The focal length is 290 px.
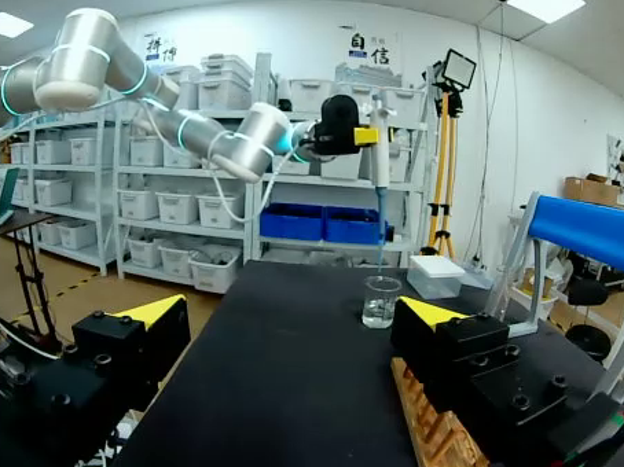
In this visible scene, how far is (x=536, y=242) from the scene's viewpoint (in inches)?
15.84

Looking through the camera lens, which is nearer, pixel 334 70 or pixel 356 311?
pixel 356 311

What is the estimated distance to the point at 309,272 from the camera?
0.76 m

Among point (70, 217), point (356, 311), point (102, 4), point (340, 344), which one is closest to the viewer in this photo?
point (340, 344)

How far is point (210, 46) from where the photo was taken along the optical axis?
2.14 metres

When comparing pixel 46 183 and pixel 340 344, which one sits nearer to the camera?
pixel 340 344

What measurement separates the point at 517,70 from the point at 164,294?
397.0 centimetres

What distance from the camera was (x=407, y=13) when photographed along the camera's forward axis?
2.03 metres

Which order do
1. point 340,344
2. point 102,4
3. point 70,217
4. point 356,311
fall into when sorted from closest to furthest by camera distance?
point 340,344, point 356,311, point 102,4, point 70,217

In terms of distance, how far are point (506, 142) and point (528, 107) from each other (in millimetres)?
550

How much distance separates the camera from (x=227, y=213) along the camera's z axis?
1.98m

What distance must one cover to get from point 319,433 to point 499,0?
9.673 feet

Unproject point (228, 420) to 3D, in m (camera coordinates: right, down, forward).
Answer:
(-0.089, 0.218, 0.272)

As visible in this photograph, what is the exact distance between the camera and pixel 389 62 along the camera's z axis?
7.079 feet

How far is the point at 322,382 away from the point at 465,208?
2.53 m

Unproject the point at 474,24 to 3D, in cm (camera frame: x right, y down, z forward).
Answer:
(170.4, -201.3, 199.4)

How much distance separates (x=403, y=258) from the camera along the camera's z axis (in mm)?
2369

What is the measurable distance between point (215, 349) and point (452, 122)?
2150mm

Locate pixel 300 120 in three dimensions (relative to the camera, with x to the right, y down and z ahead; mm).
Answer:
(-72, -739, 1795)

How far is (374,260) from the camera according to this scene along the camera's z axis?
2.43 metres

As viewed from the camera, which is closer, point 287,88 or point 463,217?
point 287,88

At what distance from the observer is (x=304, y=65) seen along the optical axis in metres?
2.18

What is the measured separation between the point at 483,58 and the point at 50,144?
4.39m
